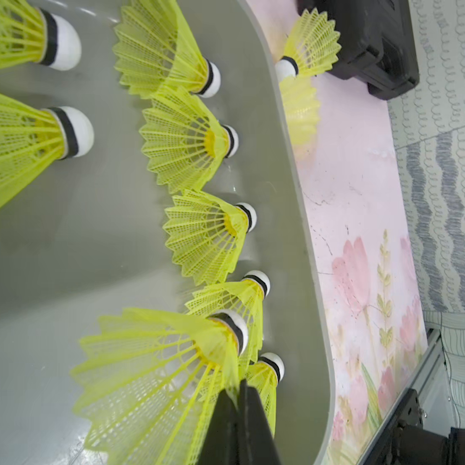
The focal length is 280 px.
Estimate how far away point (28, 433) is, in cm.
15.0
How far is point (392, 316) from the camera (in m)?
0.476
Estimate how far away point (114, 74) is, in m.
0.195
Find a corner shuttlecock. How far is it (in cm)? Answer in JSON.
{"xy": [207, 226], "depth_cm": 23.0}
